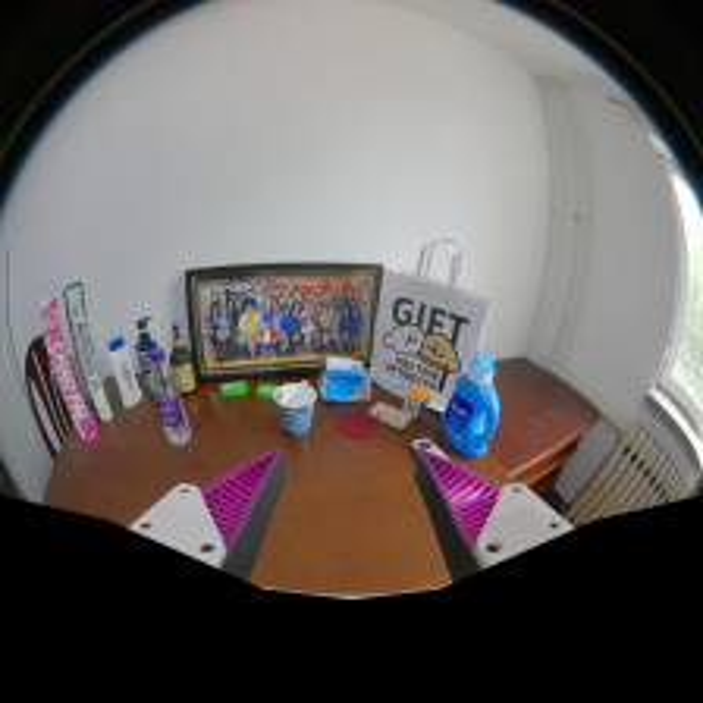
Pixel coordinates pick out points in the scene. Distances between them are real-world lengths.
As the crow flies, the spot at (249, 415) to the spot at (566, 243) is 1.507 m.
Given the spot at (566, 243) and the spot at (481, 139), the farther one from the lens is the spot at (566, 243).
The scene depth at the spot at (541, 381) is 1.051 m.
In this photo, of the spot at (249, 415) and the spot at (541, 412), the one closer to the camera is the spot at (249, 415).
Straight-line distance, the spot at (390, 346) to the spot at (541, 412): 0.653 m.
